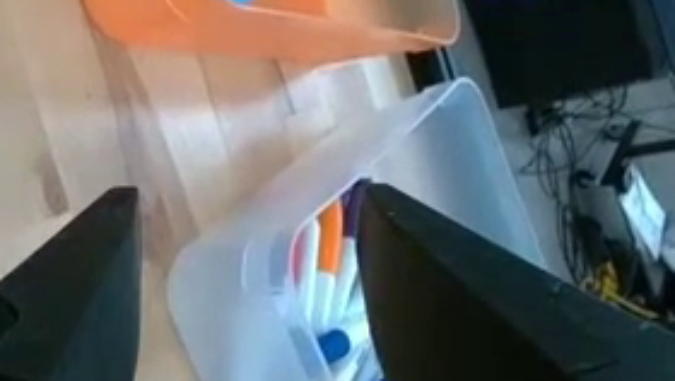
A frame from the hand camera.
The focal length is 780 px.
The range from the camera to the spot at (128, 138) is 29 centimetres.
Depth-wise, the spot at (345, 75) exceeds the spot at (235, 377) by 13 centimetres.
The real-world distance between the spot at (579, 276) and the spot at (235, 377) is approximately 299 centimetres.
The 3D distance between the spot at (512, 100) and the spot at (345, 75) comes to 247 centimetres.
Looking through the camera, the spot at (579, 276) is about 313 centimetres away.
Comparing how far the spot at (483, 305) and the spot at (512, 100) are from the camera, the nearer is the spot at (483, 305).
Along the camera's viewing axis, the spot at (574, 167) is 325 centimetres out.
